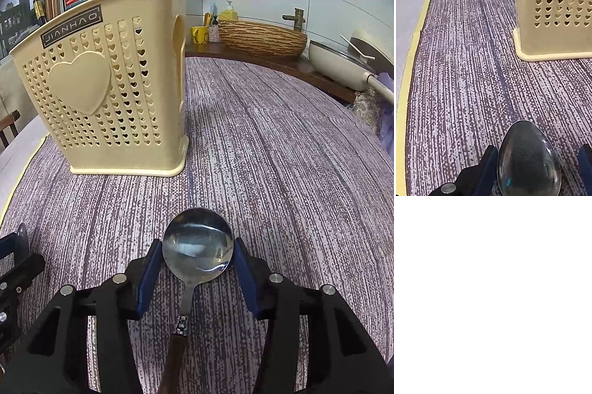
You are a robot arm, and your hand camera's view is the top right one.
Does the gap between the lens and the all-metal spoon located at (529, 170) exceed 4.9 centimetres? Yes or no?

Yes.

Estimate the camera's range to the surface at (451, 175). (in centimetres)

Around 12.5 centimetres.

What is the distance between the camera and the purple-streaked worktop located at (478, 87)? (in centimetres)

Around 17.2 centimetres.

